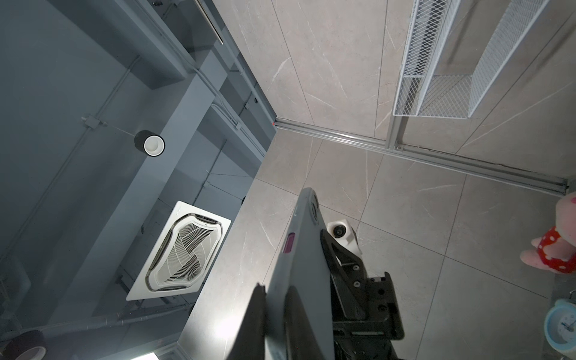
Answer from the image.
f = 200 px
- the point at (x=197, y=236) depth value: 226 centimetres.
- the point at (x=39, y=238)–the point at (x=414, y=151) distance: 284 centimetres.
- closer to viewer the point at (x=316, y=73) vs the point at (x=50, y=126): The point at (x=316, y=73).
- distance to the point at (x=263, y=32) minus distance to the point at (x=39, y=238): -120 centimetres.
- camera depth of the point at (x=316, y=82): 66 centimetres.
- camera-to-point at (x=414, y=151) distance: 72 centimetres.
